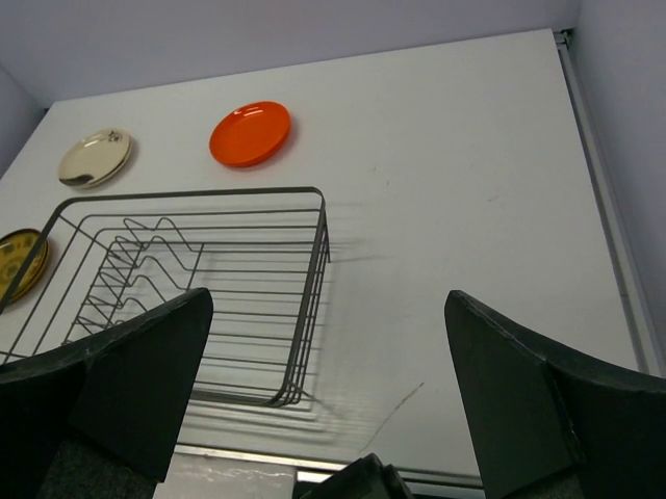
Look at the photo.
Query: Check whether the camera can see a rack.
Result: yes
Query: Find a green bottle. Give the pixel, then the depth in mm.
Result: I can't answer that: there isn't a green bottle in the photo.
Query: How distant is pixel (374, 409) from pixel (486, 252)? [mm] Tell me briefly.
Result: Taking depth into account, pixel (486, 252) and pixel (374, 409) are 233 mm apart.
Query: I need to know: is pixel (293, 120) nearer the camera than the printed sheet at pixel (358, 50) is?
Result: I don't see any printed sheet in this image.
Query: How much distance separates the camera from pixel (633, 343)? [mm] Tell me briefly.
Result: Pixel (633, 343) lies at roughly 420 mm from the camera.
